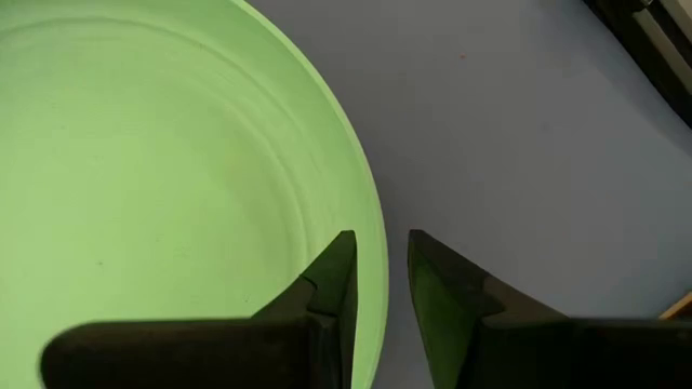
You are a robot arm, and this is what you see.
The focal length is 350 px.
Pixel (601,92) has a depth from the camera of 0.166 m.
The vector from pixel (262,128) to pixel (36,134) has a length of 0.101 m.
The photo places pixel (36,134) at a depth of 0.152 m.
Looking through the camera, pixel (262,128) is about 0.146 m away.
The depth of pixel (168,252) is 0.156 m.
